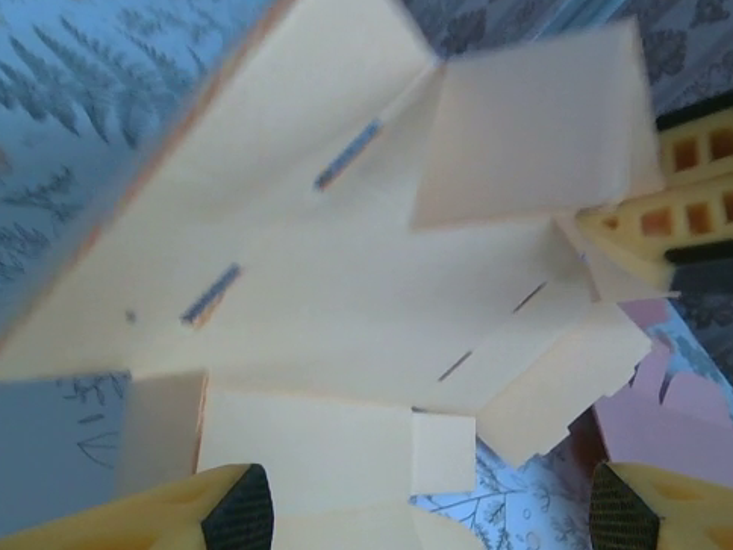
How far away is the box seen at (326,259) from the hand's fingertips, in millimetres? 71
